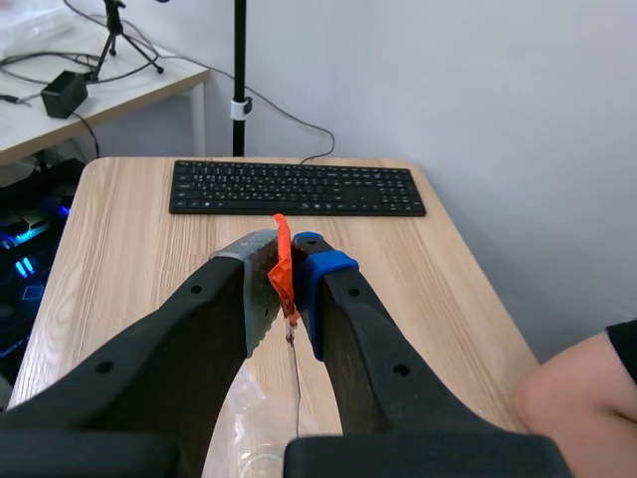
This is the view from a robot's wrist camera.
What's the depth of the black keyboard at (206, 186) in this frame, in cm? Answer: Approximately 61.3 cm.
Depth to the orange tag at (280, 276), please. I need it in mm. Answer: Approximately 111 mm.
